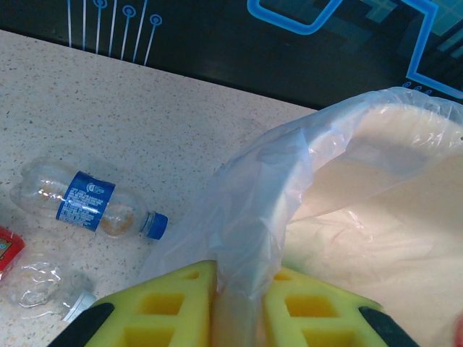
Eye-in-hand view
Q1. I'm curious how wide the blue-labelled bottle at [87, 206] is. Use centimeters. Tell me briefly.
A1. The true width of the blue-labelled bottle at [87, 206] is 5.2 centimeters.

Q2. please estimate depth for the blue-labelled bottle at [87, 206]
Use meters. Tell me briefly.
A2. The blue-labelled bottle at [87, 206] is at a depth of 0.289 meters.

